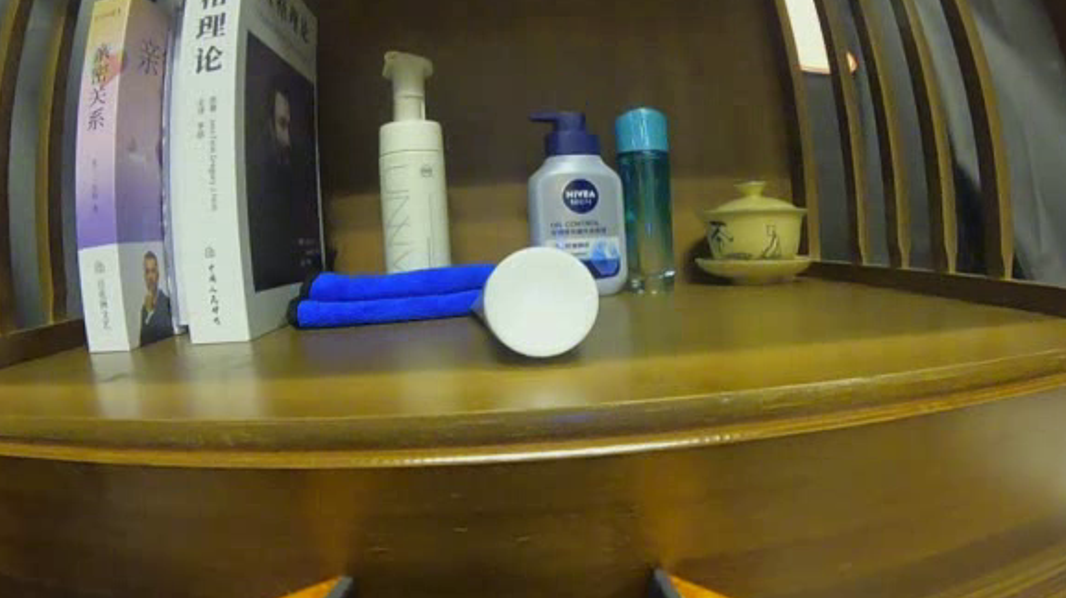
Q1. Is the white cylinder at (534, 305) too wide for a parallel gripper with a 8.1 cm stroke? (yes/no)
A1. No

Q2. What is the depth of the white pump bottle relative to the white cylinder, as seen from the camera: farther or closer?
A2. farther

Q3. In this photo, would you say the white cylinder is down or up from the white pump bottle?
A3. down

